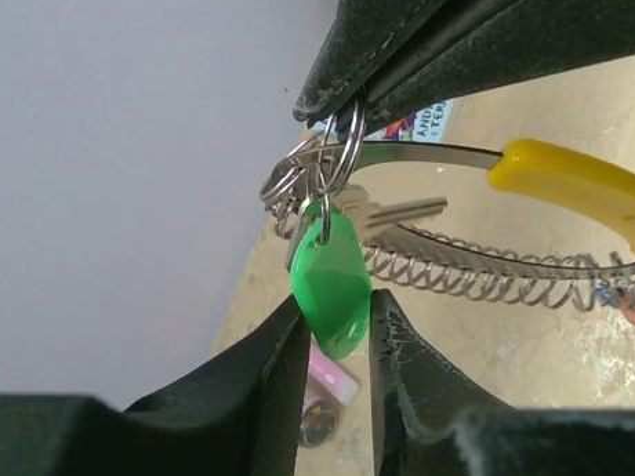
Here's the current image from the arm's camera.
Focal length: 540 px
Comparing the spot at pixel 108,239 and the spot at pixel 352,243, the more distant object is the spot at pixel 108,239.
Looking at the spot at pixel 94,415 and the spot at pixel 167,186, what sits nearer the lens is the spot at pixel 94,415.
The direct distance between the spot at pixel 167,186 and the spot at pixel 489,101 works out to 35 cm.
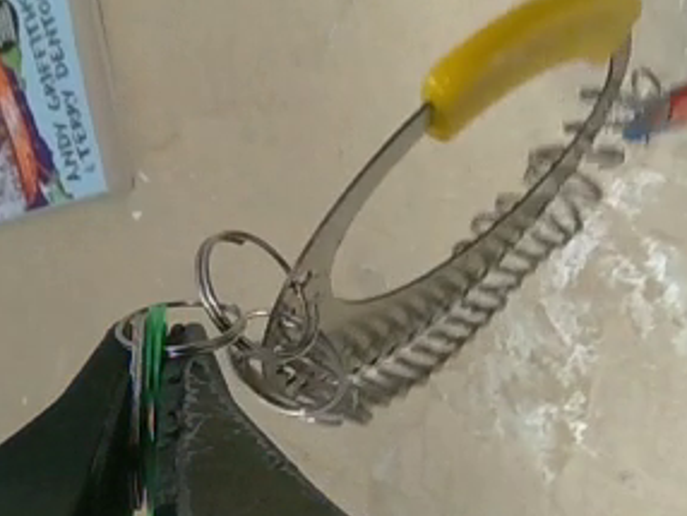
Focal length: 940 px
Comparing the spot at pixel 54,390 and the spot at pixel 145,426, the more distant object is the spot at pixel 54,390.
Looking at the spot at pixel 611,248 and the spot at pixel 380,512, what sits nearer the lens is the spot at pixel 611,248.
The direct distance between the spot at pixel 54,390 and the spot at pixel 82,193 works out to 14 cm.
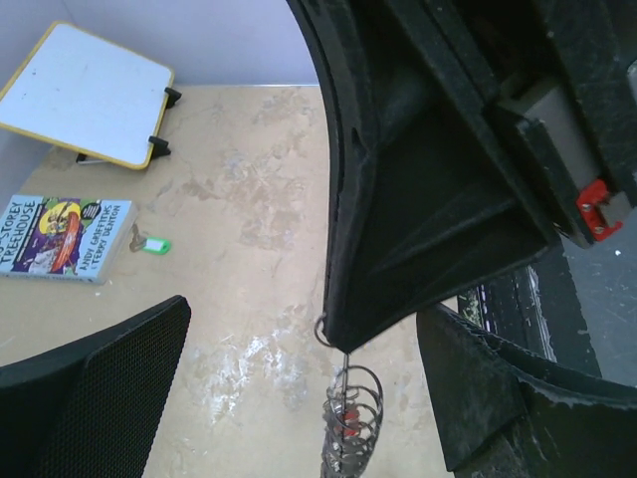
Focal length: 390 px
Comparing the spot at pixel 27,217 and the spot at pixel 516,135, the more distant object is the spot at pixel 27,217.
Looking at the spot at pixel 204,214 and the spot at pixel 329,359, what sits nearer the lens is the spot at pixel 329,359.
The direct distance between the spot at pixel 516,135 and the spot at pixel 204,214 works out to 55 cm.
